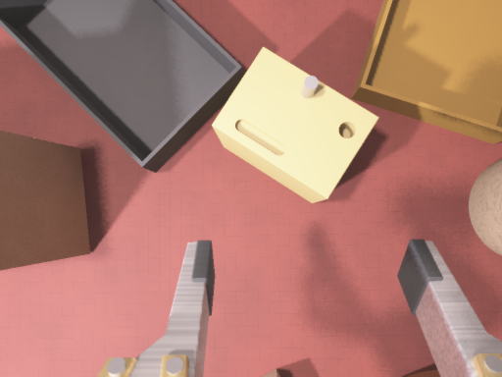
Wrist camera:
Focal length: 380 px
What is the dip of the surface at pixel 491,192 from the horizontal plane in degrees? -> About 85 degrees
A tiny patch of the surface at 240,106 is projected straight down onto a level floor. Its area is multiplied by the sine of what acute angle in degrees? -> About 90 degrees
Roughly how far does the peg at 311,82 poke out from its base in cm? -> About 2 cm
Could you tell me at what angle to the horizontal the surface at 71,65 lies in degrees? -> About 0 degrees
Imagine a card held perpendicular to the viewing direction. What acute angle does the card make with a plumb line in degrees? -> About 85 degrees
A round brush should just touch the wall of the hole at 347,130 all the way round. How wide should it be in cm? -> About 1 cm
